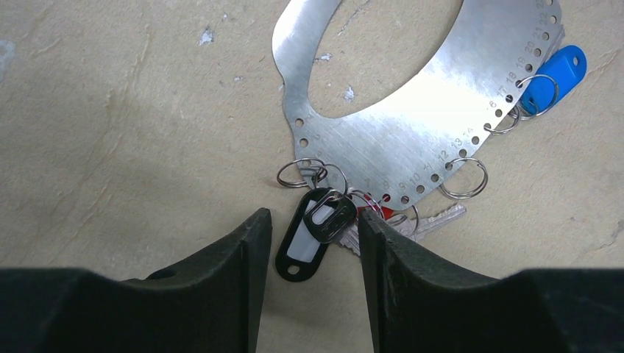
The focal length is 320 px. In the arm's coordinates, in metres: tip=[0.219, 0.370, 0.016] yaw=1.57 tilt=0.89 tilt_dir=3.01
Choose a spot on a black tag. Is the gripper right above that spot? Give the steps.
Black tag: pixel (305, 243)
Where the gripper would land: (314, 214)
Error right in the picture ≈ -0.004 m
Error up in the picture ≈ -0.014 m
Picture right, in the arm's axes = (cos(yaw), sin(yaw)) = (cos(1.57), sin(1.57)) = (0.001, 1.000)
Picture up, in the arm's axes = (-sin(yaw), cos(yaw)) = (-1.000, 0.001)
Move = error right × picture right + error up × picture up = -0.004 × (0.001, 1.000) + (-0.014) × (-1.000, 0.001) = (0.014, -0.004) m
Goal = tip + move = (0.219, 0.370) + (0.014, -0.004) = (0.233, 0.366) m
Distance to move = √(0.014² + (-0.004)²) = 0.015 m
Lined up (within 0.02 m)? 0.015 < 0.02, so yes
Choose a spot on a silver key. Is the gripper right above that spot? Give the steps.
Silver key: pixel (441, 216)
Where the gripper would land: (314, 214)
Error right in the picture ≈ 0.070 m
Error up in the picture ≈ -0.004 m
Picture right, in the arm's axes = (cos(yaw), sin(yaw)) = (cos(1.57), sin(1.57)) = (0.001, 1.000)
Picture up, in the arm's axes = (-sin(yaw), cos(yaw)) = (-1.000, 0.001)
Move = error right × picture right + error up × picture up = 0.070 × (0.001, 1.000) + (-0.004) × (-1.000, 0.001) = (0.004, 0.070) m
Goal = tip + move = (0.219, 0.370) + (0.004, 0.070) = (0.223, 0.440) m
Distance to move = √(0.004² + 0.070²) = 0.070 m
Lined up (within 0.02 m)? 0.070 ≥ 0.02, so no
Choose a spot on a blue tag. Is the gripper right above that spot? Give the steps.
Blue tag: pixel (556, 70)
Where the gripper would land: (314, 214)
Error right in the picture ≈ 0.133 m
Error up in the picture ≈ 0.076 m
Picture right, in the arm's axes = (cos(yaw), sin(yaw)) = (cos(1.57), sin(1.57)) = (0.001, 1.000)
Picture up, in the arm's axes = (-sin(yaw), cos(yaw)) = (-1.000, 0.001)
Move = error right × picture right + error up × picture up = 0.133 × (0.001, 1.000) + 0.076 × (-1.000, 0.001) = (-0.076, 0.133) m
Goal = tip + move = (0.219, 0.370) + (-0.076, 0.133) = (0.143, 0.503) m
Distance to move = √((-0.076)² + 0.133²) = 0.153 m
Lined up (within 0.02 m)? 0.153 ≥ 0.02, so no
